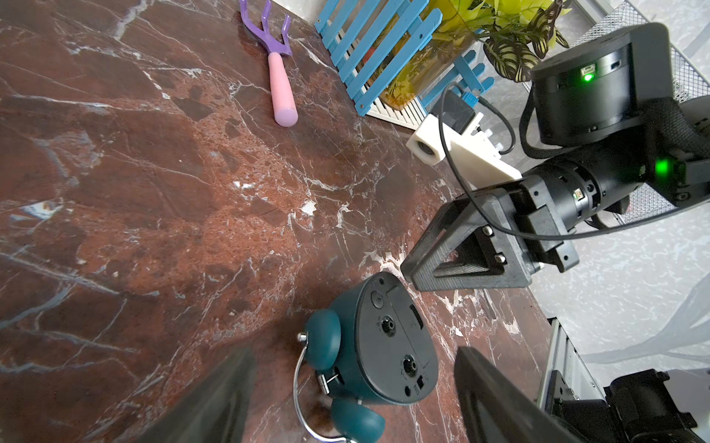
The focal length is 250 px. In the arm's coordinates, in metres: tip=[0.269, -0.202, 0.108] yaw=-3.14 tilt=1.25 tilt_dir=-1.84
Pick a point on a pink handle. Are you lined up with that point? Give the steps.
Pink handle: at (282, 96)
Spot straight below the gripper: (255, 390)
Offset right in the picture ≈ -0.045 m, ignoring height (the point only appears right of the landing spot because of the viewpoint)
Offset up in the picture ≈ 0.254 m
Picture right, in the arm's axes = (cos(yaw), sin(yaw)) = (cos(-3.14), sin(-3.14)) = (-1.000, -0.002)
Picture up, in the arm's axes = (-sin(yaw), cos(yaw)) = (0.002, -1.000)
Move = offset right × picture right + offset up × picture up = -0.045 × (-1.000, -0.002) + 0.254 × (0.002, -1.000) = (0.046, -0.254) m
New position = tip + move = (0.269, -0.202) + (0.046, -0.254) = (0.315, -0.456) m
Length of the move = √(0.046² + (-0.254)²) = 0.258 m
Lined up (within 0.02 m)? 0.258 ≥ 0.02, so no
